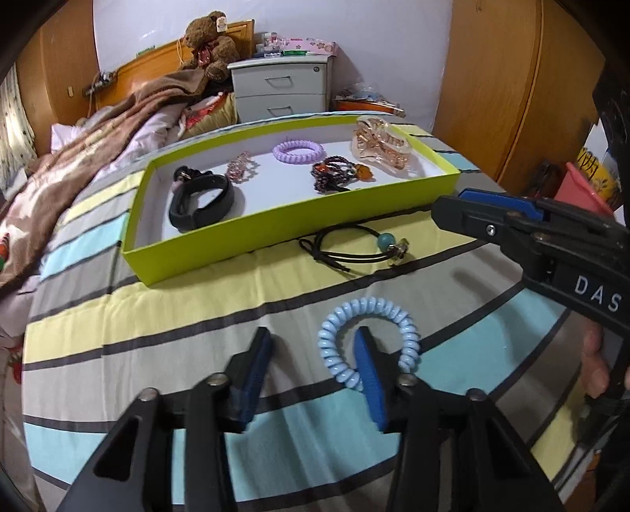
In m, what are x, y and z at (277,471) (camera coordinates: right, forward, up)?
(-0.016, 0.084, -0.094)

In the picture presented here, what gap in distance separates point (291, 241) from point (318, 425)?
118mm

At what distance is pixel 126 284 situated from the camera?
0.470 feet

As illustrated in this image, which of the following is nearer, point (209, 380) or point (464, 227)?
point (209, 380)

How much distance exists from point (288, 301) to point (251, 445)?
84mm

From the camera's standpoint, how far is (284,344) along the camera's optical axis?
4.91 inches

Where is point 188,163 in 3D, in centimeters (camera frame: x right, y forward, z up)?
(-13.5, 22.1, 11.7)

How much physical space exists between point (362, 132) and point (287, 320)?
20.8 cm

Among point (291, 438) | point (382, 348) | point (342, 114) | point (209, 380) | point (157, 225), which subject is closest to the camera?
point (209, 380)

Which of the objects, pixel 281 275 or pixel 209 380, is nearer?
pixel 209 380

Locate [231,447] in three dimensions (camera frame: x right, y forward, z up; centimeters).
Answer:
(-3.9, 9.0, -8.6)

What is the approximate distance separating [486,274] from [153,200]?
30.1cm

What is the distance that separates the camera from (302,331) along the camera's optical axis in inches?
5.11

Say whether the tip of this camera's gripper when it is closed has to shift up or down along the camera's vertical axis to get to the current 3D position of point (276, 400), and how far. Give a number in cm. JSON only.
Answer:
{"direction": "down", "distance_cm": 2.9}

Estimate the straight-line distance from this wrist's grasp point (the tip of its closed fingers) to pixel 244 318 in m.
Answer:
0.039

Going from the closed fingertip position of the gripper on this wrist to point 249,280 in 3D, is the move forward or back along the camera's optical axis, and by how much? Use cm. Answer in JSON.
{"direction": "forward", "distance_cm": 1.9}

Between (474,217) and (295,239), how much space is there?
0.382ft

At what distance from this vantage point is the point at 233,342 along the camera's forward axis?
0.125 metres

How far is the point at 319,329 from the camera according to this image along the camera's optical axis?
5.13 inches

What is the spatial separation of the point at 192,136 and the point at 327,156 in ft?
2.350

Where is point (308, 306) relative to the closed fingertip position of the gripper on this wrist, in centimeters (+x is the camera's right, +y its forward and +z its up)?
(-0.2, 0.8, 1.4)

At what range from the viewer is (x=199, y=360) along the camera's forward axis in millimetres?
117

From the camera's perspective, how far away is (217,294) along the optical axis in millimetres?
143

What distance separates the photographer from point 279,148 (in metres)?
0.241

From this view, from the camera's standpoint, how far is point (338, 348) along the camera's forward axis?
123mm

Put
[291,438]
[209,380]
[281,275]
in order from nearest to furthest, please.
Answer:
[209,380] < [291,438] < [281,275]
